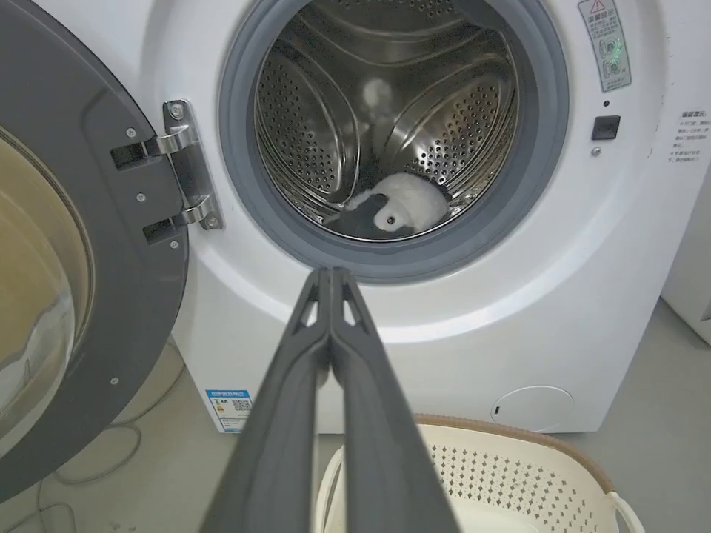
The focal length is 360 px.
[request] Find the difference in distance from the camera, the spot at pixel column 668, row 402 versus the spot at pixel column 588, row 45. Give it in inches. Leave out the unit.
[reply] 12.3
[request] I'd like to know which is nearer the camera: the spot at pixel column 493, row 237 or the spot at pixel column 394, row 346.
[reply] spot at pixel column 493, row 237
[request] Is the spot at pixel column 469, row 323 further away from the camera than the spot at pixel column 330, row 494? Reply YES or NO.
[reply] YES
[request] Quick one: depth of the spot at pixel column 703, row 300? Give it in inches. Leave out the unit.
[reply] 27.3
[request] Estimate, in the real 3D scene, the distance from the spot at pixel column 588, row 45 to the spot at pixel column 668, row 402. Give it in inches. Leave out the unit.
[reply] 24.5
